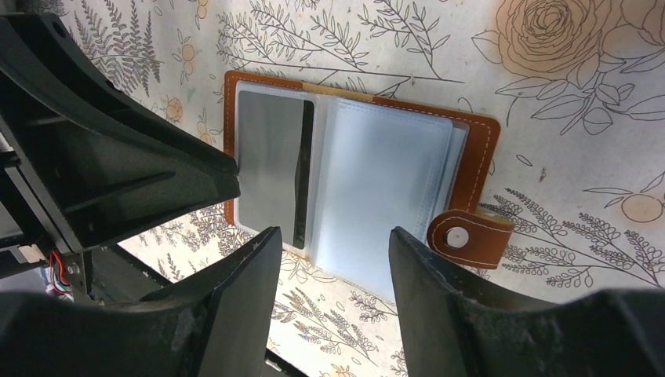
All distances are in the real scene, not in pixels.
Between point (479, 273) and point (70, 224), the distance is 192 mm.
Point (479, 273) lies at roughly 161 mm from the camera.
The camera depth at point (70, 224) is 154 mm.
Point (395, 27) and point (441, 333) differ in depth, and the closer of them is point (441, 333).
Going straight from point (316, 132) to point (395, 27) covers 63 mm.
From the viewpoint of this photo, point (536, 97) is 134 mm away.
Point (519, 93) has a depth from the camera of 136 mm.
